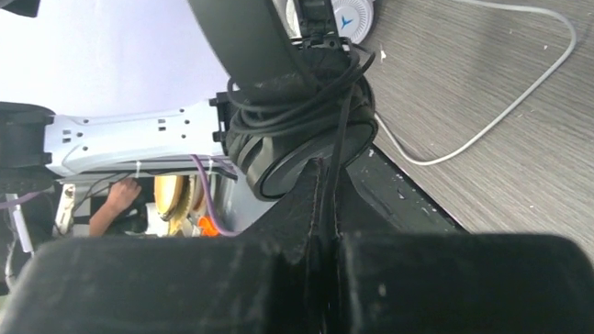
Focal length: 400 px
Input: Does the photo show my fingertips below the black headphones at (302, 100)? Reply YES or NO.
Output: YES
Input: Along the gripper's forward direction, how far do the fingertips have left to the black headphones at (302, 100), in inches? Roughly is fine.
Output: 1
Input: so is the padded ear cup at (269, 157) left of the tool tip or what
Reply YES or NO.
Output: YES
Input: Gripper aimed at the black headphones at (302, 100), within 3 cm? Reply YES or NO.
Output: YES
